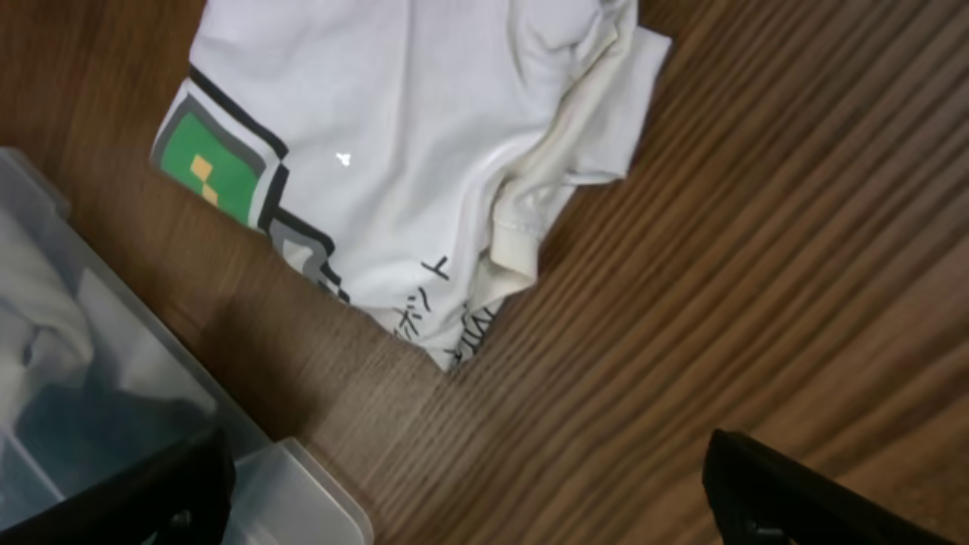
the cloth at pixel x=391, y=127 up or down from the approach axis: up
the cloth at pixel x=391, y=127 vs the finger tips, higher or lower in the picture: higher
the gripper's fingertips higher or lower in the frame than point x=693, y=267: lower
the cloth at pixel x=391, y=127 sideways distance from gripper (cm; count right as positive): -3
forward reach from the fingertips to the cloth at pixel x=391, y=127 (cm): 12
